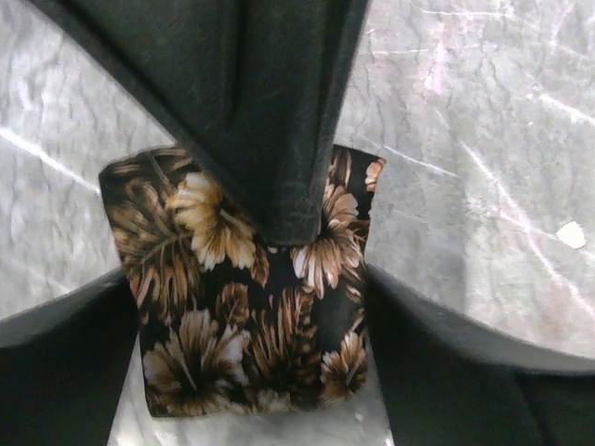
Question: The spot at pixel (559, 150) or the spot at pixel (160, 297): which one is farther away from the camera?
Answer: The spot at pixel (559, 150) is more distant.

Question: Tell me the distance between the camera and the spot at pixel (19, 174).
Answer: 0.162 m, roughly.

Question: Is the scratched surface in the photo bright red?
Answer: No, it's grey.

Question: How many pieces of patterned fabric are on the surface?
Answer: There is one piece of patterned fabric.

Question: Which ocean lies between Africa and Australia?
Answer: The Indian Ocean

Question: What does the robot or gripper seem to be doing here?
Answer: It seems to be handling a small piece of fabric lying on a surface.

